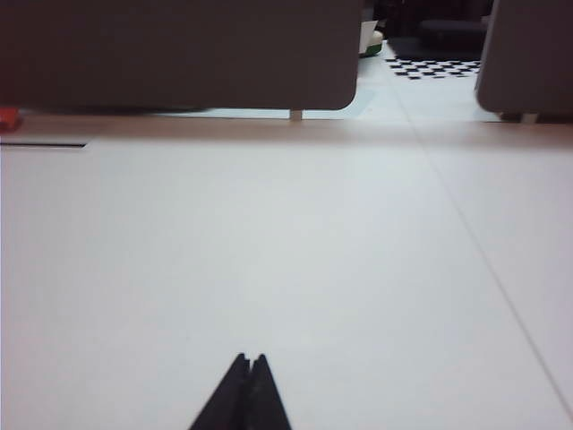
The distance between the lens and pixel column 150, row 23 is 0.64 metres.
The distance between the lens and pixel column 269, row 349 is 0.32 metres.
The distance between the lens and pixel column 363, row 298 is 0.37 metres.
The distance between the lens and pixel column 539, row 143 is 0.67 metres.
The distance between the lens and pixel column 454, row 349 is 0.32 metres.
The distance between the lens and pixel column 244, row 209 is 0.49 metres.
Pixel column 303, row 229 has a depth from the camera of 0.46 metres.
